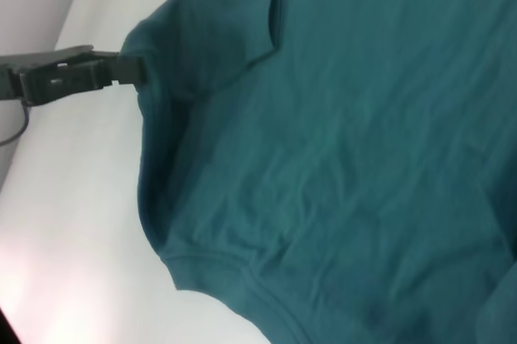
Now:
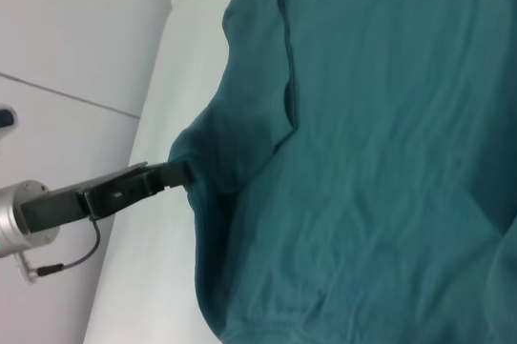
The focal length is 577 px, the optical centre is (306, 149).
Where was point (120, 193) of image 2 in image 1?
[61, 80]
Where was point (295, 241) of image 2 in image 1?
[259, 175]
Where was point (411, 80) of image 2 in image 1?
[427, 37]
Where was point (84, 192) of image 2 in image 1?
[19, 73]
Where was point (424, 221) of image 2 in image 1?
[416, 199]
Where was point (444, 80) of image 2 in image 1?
[468, 49]
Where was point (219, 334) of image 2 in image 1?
[158, 249]
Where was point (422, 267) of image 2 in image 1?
[405, 246]
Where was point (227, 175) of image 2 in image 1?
[187, 80]
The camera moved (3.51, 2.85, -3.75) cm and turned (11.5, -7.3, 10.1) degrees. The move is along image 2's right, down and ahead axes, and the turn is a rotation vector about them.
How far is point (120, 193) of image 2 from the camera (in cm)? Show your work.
Match in image 1: (61, 80)
Lens distortion: small
Corrected for the turn = (61, 80) rotated by (-11.5, 7.3, -10.1) degrees = (145, 232)
Disparity in y = 232 - 193 = 39 px
Pixels from centre = 232 - 149 = 83 px
Depth = (focal length × move down - pixels from centre × move ahead) / disparity = (577 × 2.85 - 83 × (-3.75)) / 39 = (1644.45 - (-311.25)) / 39 = 1955.7 / 39 = 50.1 cm
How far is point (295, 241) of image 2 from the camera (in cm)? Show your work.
Match in image 1: (259, 175)
Lens distortion: small
Corrected for the turn = (259, 175) rotated by (-11.5, 7.3, -10.1) degrees = (348, 295)
Disparity in y = 295 - 241 = 54 px
Pixels from centre = 295 - 149 = 146 px
Depth = (focal length × move down - pixels from centre × move ahead) / disparity = (577 × 2.85 - 146 × (-3.75)) / 54 = (1644.45 - (-547.5)) / 54 = 2191.95 / 54 = 40.6 cm
